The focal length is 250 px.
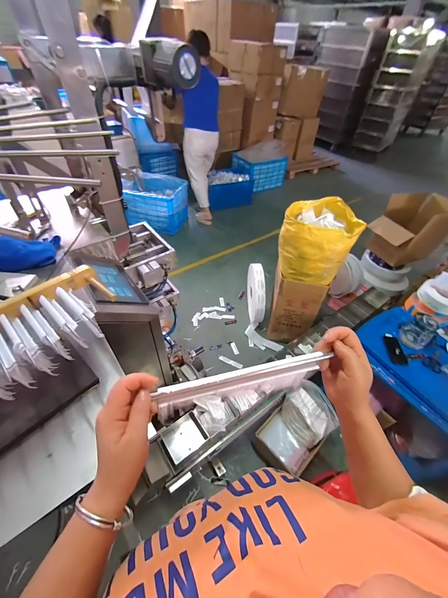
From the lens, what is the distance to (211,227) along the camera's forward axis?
251.8 centimetres

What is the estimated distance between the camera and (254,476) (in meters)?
0.310

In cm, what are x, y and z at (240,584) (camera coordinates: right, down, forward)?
(1.3, 22.6, 19.8)

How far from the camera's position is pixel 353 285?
194.8 cm

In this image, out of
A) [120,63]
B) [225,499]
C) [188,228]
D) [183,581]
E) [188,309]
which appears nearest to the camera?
[183,581]

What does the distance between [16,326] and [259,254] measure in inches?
85.54

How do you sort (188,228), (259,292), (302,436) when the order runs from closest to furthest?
(302,436) → (259,292) → (188,228)

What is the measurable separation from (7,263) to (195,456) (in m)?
0.914

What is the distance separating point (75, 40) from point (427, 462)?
1979 mm

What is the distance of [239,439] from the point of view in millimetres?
1302

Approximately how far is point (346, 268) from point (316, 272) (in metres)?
0.759

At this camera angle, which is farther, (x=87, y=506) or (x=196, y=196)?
(x=196, y=196)

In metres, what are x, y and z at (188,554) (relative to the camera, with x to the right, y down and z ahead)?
(-0.033, 0.237, 0.232)

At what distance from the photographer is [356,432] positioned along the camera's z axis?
1.135ft

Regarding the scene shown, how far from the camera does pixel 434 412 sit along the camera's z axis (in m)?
1.050

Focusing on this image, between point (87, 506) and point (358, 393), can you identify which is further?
point (358, 393)

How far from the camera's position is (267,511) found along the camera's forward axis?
0.835 feet

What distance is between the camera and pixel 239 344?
169.2 cm

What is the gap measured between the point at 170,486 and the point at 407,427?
44.43 inches

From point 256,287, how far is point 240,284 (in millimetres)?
525

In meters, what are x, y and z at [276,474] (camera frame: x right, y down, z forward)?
(0.065, 0.216, 0.308)

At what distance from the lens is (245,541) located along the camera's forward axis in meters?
0.219

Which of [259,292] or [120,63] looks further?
[259,292]
